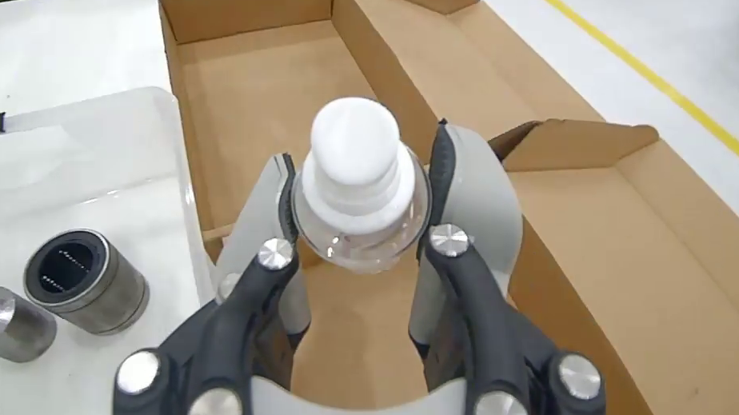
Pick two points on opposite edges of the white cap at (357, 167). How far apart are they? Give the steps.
Real size ≈ 3.3 cm
Opposite edges: (357, 97), (357, 234)
Size in the image = 234 - 97 = 137 px
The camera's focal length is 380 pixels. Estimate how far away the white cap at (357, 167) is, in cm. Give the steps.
Distance = focal length · real size / size in the image = 380 · 3.3 / 137 = 9.2 cm
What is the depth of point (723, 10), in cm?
237.6
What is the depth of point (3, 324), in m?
0.224
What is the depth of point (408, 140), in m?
0.406
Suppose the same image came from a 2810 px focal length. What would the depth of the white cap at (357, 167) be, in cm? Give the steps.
Distance = focal length · real size / size in the image = 2810 · 3.3 / 137 = 67.7 cm
